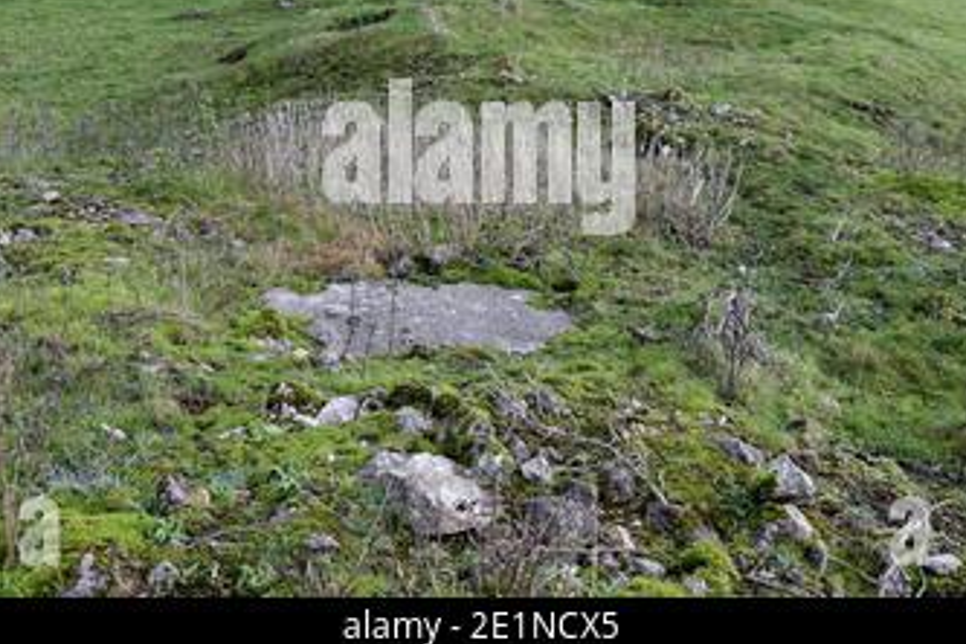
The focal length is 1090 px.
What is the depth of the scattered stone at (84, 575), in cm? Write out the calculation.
Opposite edges: (60, 591), (107, 591)
Actual span ≈ 23.9 cm
Span in pixels = 107 - 60 = 47 px
Distance = focal length * actual span / span in pixels = 1090 * 23.9 / 47 = 554.3 cm
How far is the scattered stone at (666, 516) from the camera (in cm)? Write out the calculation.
Opposite edges: (644, 516), (682, 516)
Actual span ≈ 23.2 cm
Span in pixels = 682 - 644 = 38 px
Distance = focal length * actual span / span in pixels = 1090 * 23.2 / 38 = 665.5 cm
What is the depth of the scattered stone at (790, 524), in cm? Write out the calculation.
Opposite edges: (772, 519), (818, 538)
Actual span ≈ 30.3 cm
Span in pixels = sqrt((818 - 772)^2 + (538 - 519)^2) = 50 px
Distance = focal length * actual span / span in pixels = 1090 * 30.3 / 50 = 660.5 cm
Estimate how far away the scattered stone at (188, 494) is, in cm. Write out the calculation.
Opposite edges: (159, 487), (211, 500)
Actual span ≈ 31.4 cm
Span in pixels = sqrt((211 - 159)^2 + (500 - 487)^2) = 54 px
Distance = focal length * actual span / span in pixels = 1090 * 31.4 / 54 = 633.8 cm
